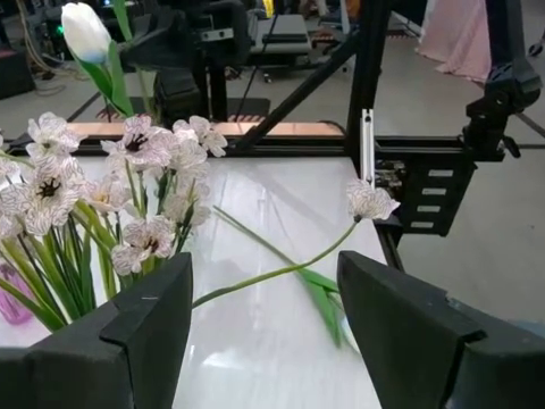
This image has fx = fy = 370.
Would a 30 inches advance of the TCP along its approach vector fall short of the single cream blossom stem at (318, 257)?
No

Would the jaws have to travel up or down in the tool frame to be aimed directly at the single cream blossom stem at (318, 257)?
Down

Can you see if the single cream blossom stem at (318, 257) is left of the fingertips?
No

